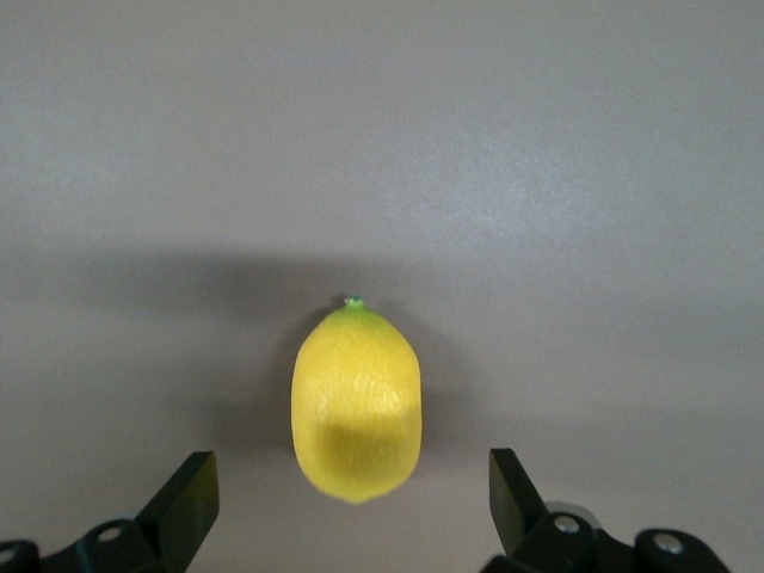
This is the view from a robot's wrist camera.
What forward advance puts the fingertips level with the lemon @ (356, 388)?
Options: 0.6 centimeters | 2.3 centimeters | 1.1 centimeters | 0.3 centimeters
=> 2.3 centimeters
